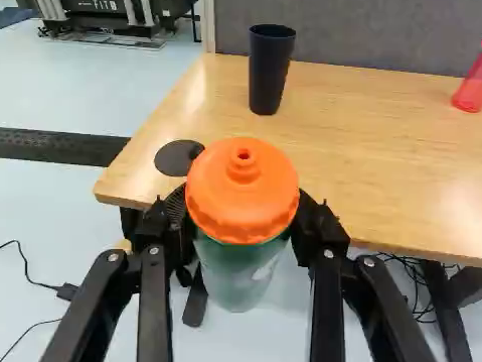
[request] Estimate the actual length of the black cup. Answer in cm.
[reply] 18.1 centimeters
[request] depth from camera for the black cup
Answer in cm.
[reply] 46.5 centimeters
[request] width of the black cup? Answer in cm.
[reply] 7.5 centimeters
[request] i need the depth for the wooden table
Answer in cm.
[reply] 46.6 centimeters
